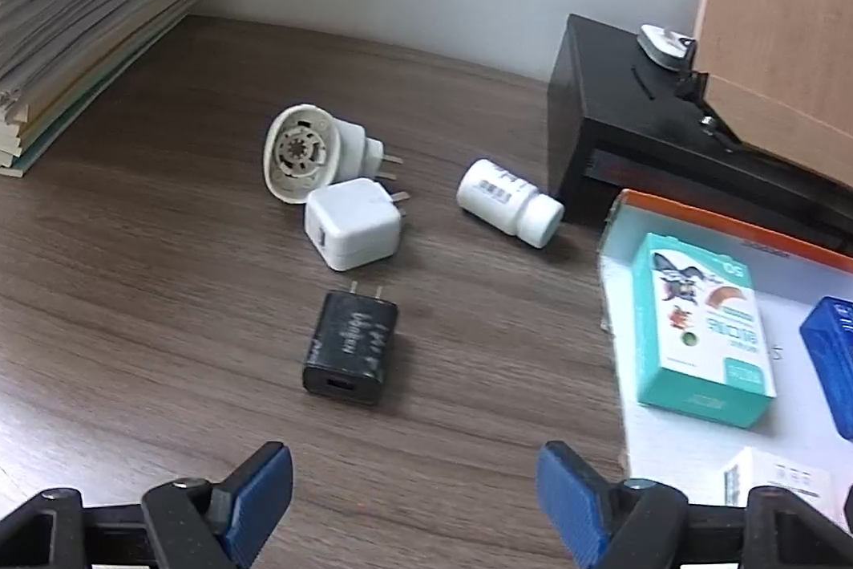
Picture a shutter sliding down over the image from the top. Which gets covered first: the small white bottle @ (x=509, y=203) or the black charger @ (x=351, y=349)?
(A) the small white bottle
(B) the black charger
Answer:
(A)
Is it untrue that the small white bottle @ (x=509, y=203) is not left of the black charger @ (x=351, y=349)?
(A) yes
(B) no
Answer:
(B)
From the camera's view, the round plug adapter is on which side of the small white bottle @ (x=509, y=203): left or right?
(A) left
(B) right
Answer:
(A)
If a gradient fades the image to black at its top edge, which of the small white bottle @ (x=509, y=203) or the black charger @ (x=351, y=349) would be dimmed more?
(A) the black charger
(B) the small white bottle
Answer:
(B)
